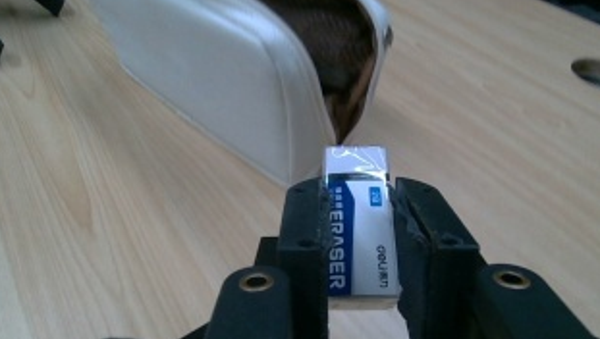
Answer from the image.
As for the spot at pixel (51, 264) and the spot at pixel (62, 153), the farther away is the spot at pixel (62, 153).
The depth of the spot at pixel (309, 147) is twenty-two centimetres.
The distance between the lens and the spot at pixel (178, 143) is twenty-eight centimetres.
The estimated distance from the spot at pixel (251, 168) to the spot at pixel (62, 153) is twelve centimetres.
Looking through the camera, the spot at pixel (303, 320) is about seven centimetres away.
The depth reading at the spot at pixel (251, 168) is twenty-six centimetres.
